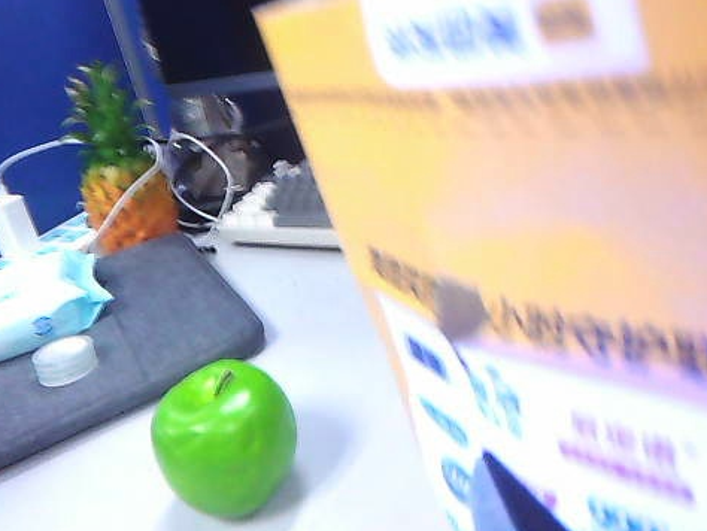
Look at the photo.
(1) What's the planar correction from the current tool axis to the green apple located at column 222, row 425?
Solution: Left 2.3cm and down 20.6cm.
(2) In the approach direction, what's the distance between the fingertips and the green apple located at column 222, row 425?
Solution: Roughly 18.0cm.
